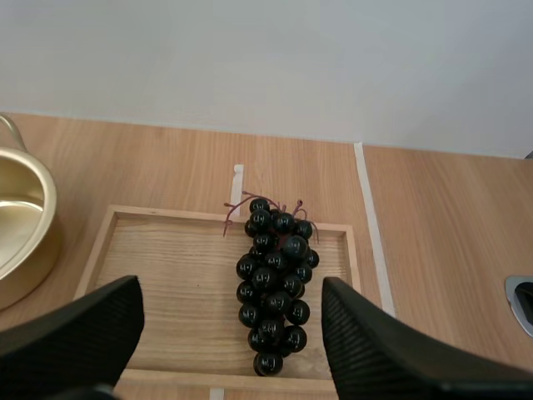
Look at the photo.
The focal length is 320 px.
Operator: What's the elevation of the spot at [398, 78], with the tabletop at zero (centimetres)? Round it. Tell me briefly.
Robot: Measured up from the tabletop, the spot at [398, 78] is at 11 centimeters.
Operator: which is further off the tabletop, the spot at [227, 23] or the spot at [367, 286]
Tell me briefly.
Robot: Of the spot at [227, 23] and the spot at [367, 286], the spot at [227, 23] is higher.
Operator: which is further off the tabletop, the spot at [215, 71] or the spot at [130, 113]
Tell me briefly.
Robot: The one that's higher is the spot at [215, 71].
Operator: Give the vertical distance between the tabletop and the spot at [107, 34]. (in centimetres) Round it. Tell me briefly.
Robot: Measured up from the tabletop, the spot at [107, 34] is at 13 centimeters.
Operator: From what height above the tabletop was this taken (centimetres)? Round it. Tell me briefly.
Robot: The camera is 32 centimeters above the tabletop.
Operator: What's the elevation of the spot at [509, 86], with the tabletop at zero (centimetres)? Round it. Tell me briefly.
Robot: The spot at [509, 86] is 11 centimeters above the tabletop.
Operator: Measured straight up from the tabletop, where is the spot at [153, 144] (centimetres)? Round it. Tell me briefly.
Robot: Measured up from the tabletop, the spot at [153, 144] is at 0 centimeters.
